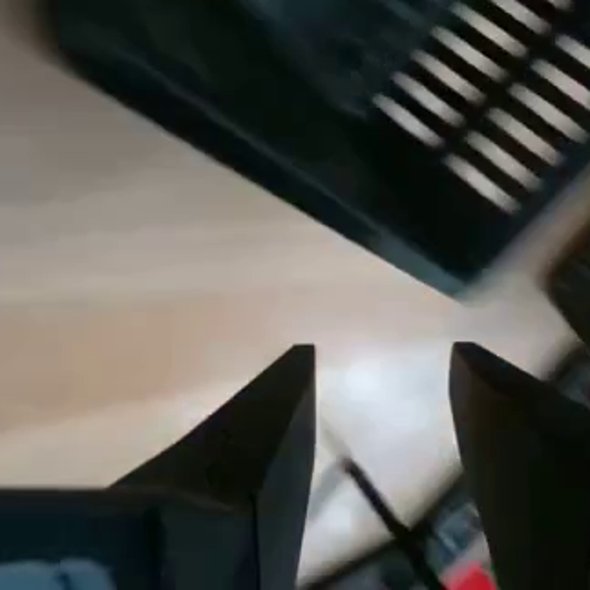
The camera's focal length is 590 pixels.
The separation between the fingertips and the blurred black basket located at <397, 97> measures 0.07 meters.
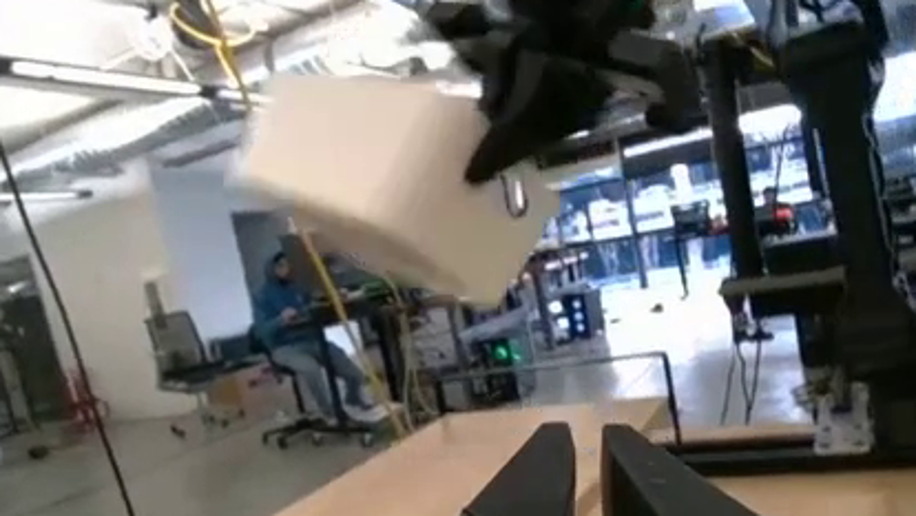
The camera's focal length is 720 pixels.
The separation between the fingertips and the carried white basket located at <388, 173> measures 0.30 meters.
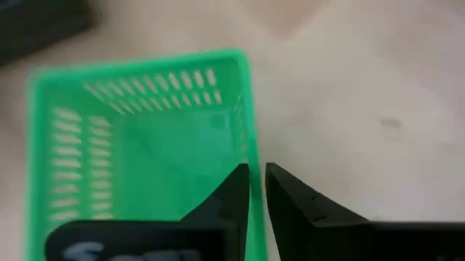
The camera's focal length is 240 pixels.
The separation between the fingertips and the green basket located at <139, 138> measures 0.11 meters.
